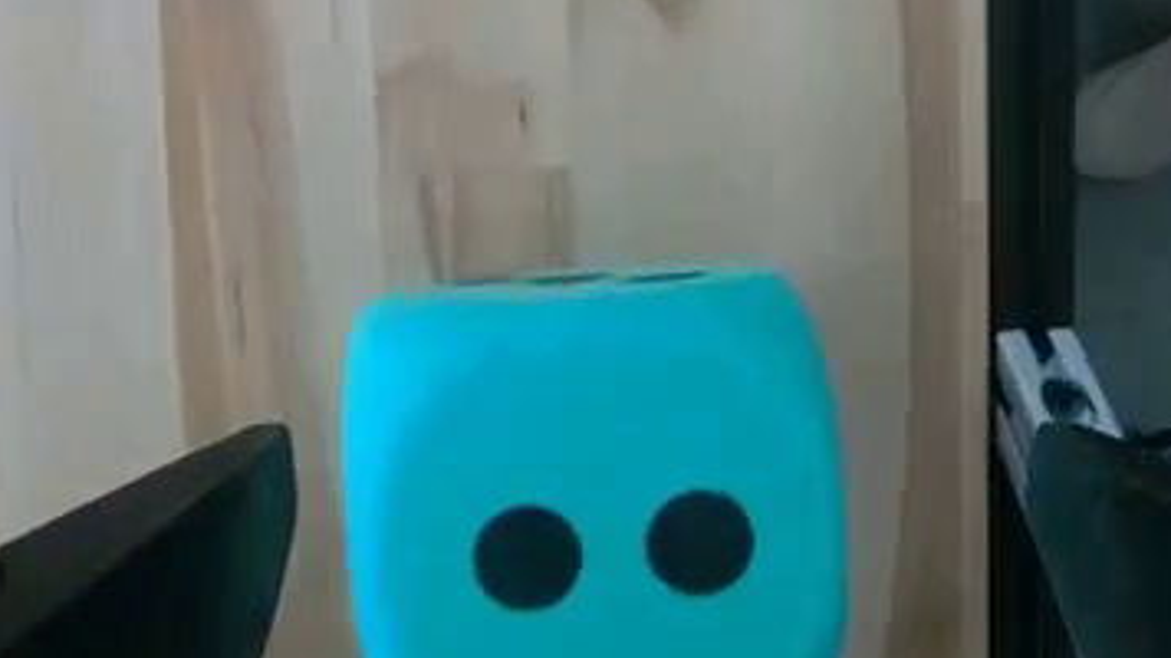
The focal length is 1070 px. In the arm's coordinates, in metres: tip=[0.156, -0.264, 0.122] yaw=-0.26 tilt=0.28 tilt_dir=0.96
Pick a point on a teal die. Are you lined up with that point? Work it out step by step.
Teal die: at (590, 511)
Spot straight below the gripper: (606, 373)
Gap right in the picture: about -0.003 m
Gap up in the picture: about -0.020 m
Picture right, in the arm's axes = (cos(yaw), sin(yaw)) = (cos(-0.26), sin(-0.26)) = (0.966, -0.257)
Picture up, in the arm's axes = (-sin(yaw), cos(yaw)) = (0.257, 0.966)
Move = gap right * picture right + gap up * picture up = -0.003 * (0.966, -0.257) + (-0.020) * (0.257, 0.966) = (-0.008, -0.019) m
Goal = tip + move = (0.156, -0.264) + (-0.008, -0.019) = (0.148, -0.283) m
Distance to move = sqrt((-0.008)^2 + (-0.019)^2) = 0.021 m
Lined up (within 0.02 m)? 0.021 >= 0.02, so no
